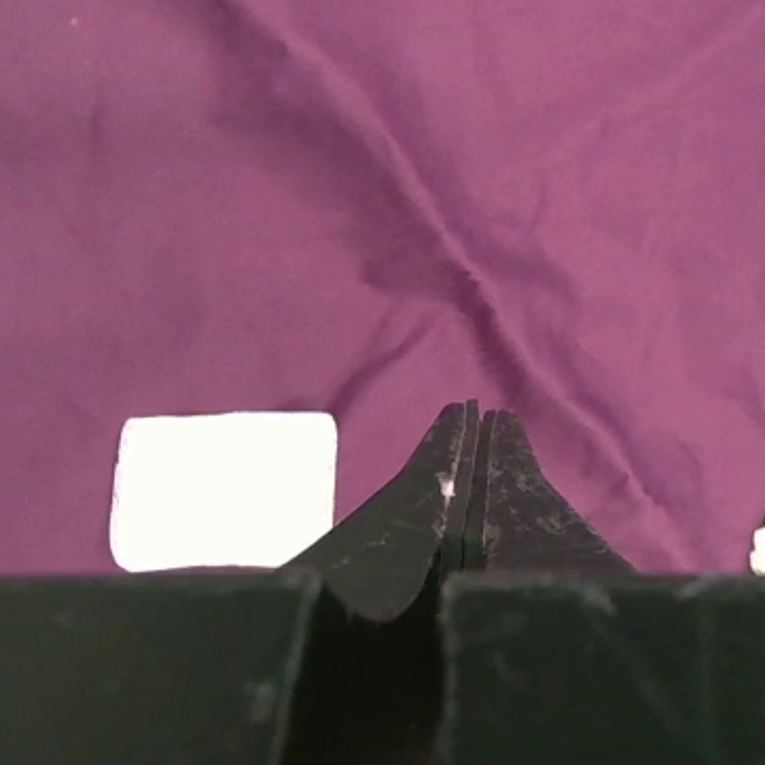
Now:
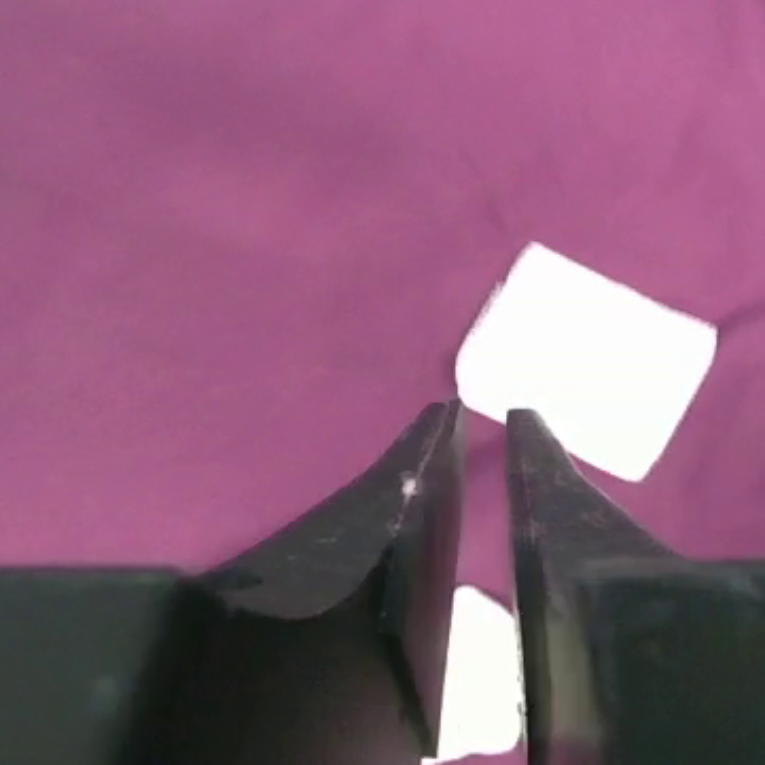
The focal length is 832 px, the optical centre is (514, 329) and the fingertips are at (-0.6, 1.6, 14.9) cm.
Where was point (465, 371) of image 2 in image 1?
[123, 546]
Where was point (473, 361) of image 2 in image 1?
[125, 534]
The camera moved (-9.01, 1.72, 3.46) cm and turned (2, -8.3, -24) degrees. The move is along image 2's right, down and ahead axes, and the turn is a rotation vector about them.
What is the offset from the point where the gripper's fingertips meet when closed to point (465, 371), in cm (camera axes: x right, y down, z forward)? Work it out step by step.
Match in image 1: (123, 546)
Lens distortion: small
Without the rotation = (123, 546) rotated by (-2, 8.3, 24) degrees = (201, 418)
Parallax in x = 201 - 465 = -264 px
Pixels from centre = 201 - 514 = -313 px
Depth = (focal length × move right - pixels from centre × move ahead) / parallax = (832 × (-9.01) - (-313) × 3.46) / (-264) = (-7496.32 - (-1082.98)) / (-264) = -6413.34 / (-264) = 24.3 cm
Right of the camera = (x - centre x) × depth / focal length = (465 - 514) × 24.3 / 832 = -1.4 cm
Down from the camera = (y - centre y) × depth / focal length = (371 - 329) × 24.3 / 832 = 1.2 cm
From the fingertips = (right, down, depth) - fingertips = (-1.4, 1.2, 24.3) - (-0.6, 1.6, 14.9) = (-0.8, -0.4, 9.4) cm
Between the fingers? no
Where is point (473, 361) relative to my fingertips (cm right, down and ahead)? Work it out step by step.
Match in image 1: (125, 534)
Lens distortion: small
Without the rotation = (125, 534) rotated by (-2, 8.3, 24) degrees = (207, 408)
Parallax in x = 207 - 473 = -266 px
Pixels from centre = 207 - 514 = -307 px
Depth = (focal length × move right - pixels from centre × move ahead) / parallax = (832 × (-9.01) - (-307) × 3.46) / (-266) = (-7496.32 - (-1062.22)) / (-266) = -6434.1 / (-266) = 24.2 cm
Right of the camera = (x - centre x) × depth / focal length = (473 - 514) × 24.2 / 832 = -1.2 cm
Down from the camera = (y - centre y) × depth / focal length = (361 - 329) × 24.2 / 832 = 0.9 cm
From the fingertips = (right, down, depth) - fingertips = (-1.2, 0.9, 24.2) - (-0.6, 1.6, 14.9) = (-0.6, -0.7, 9.3) cm
Between the fingers? no
